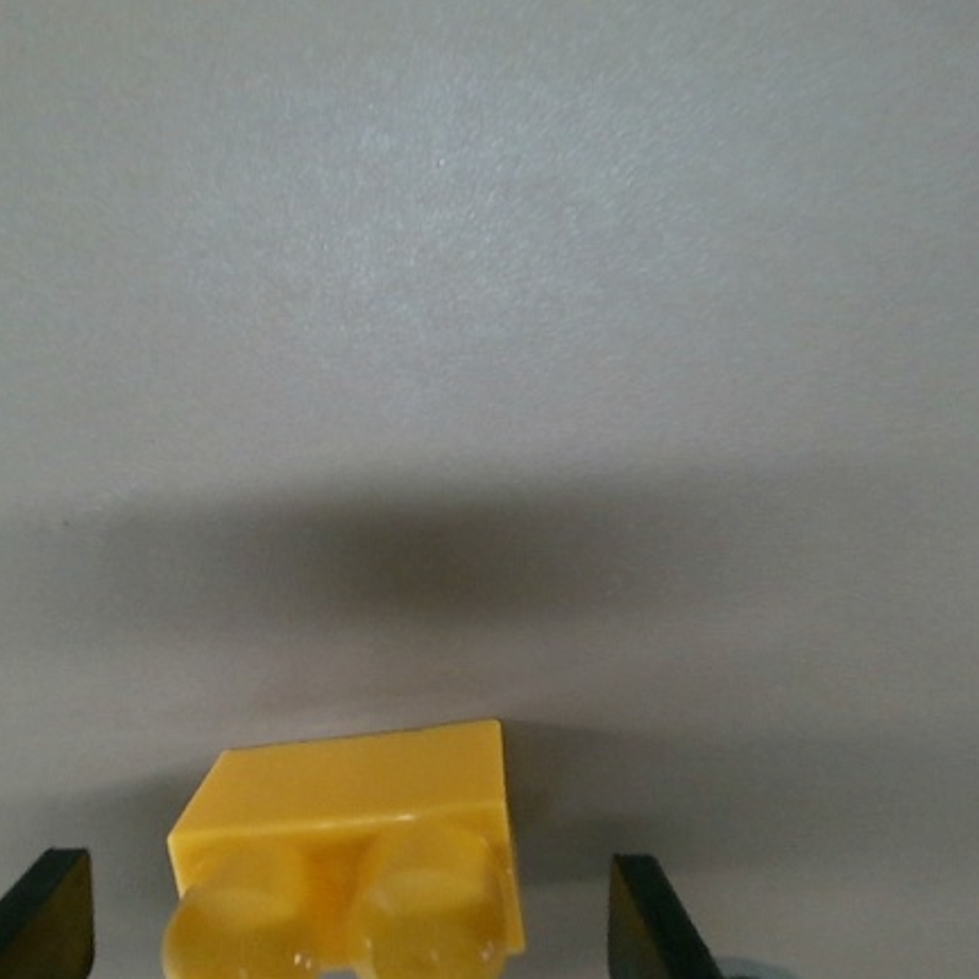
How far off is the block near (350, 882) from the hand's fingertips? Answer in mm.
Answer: 4
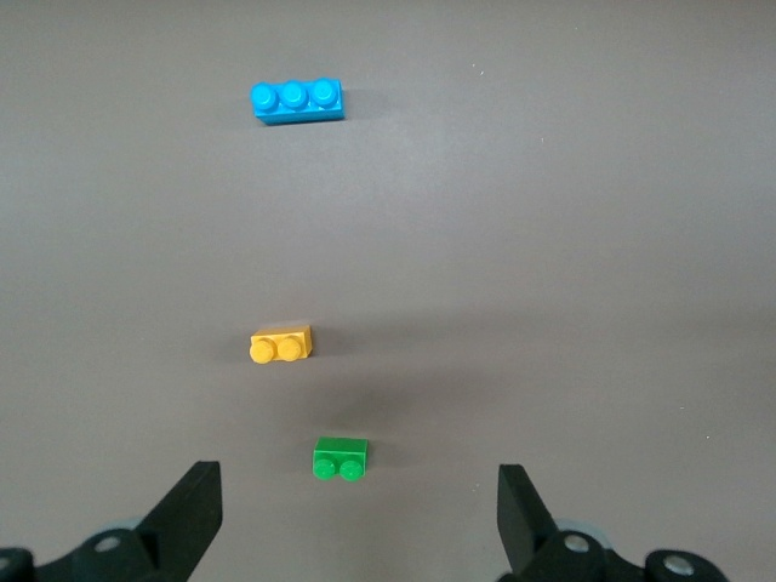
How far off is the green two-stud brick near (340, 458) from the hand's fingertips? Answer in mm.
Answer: 425
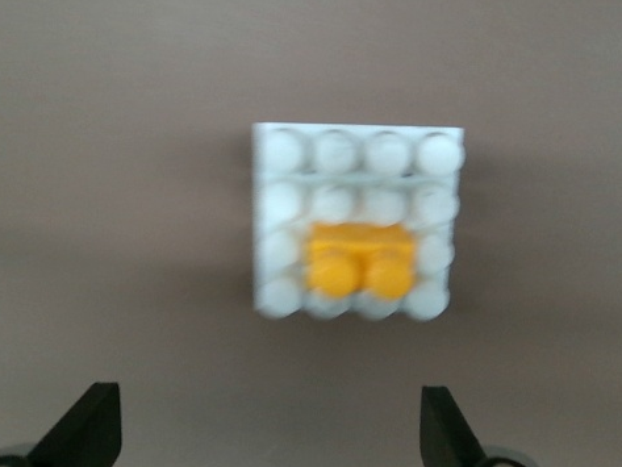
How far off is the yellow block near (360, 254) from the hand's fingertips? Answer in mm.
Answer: 146
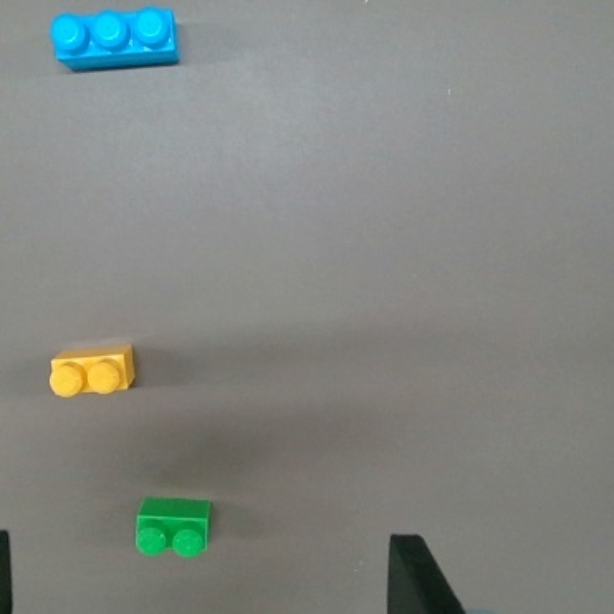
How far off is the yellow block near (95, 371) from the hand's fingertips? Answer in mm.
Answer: 388
